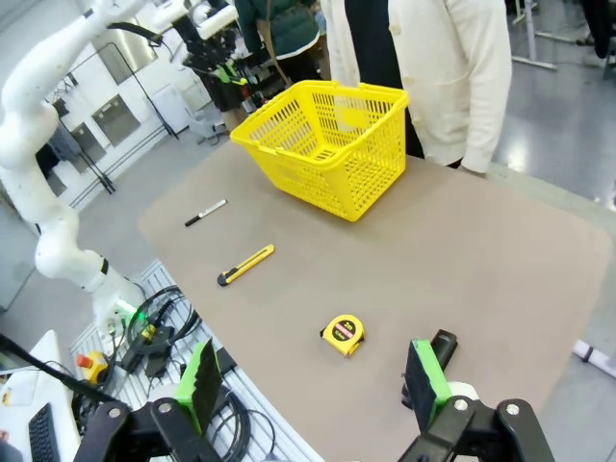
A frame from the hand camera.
How far back from the lens is the surface at (540, 322)? Measure in cm. Number only.
43.7
How far is the surface at (303, 87) from where the picture was taken? Measure in cm. Number only.
82.6
How far is the surface at (540, 322) to the surface at (303, 87)? Measure in cm. Number only.
73.8
Camera-to-surface at (83, 239) range? Measure in cm. Number only.
332.9
The surface at (83, 239) is how far from the surface at (156, 154)? Measure in cm. Number only.
136.8
Can you see whether the surface at (299, 198) or the surface at (156, 154) is farther from the camera?
surface at (156, 154)
